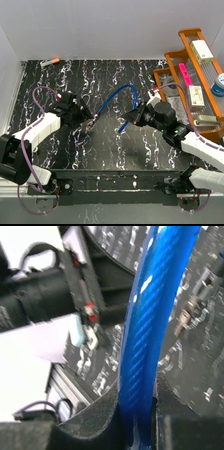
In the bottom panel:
Which is the closer of the two, the spot at (22, 366) or the spot at (62, 284)?
=> The spot at (62, 284).
Which is the closer of the two, the spot at (197, 345) or the spot at (134, 444)?
=> The spot at (134, 444).
Which is the closer of the two, the spot at (198, 261) or the spot at (147, 334)?
=> The spot at (147, 334).
How far into the scene is the spot at (141, 387), counting from the camera? I need it in centimetres.
=> 8.8 cm.
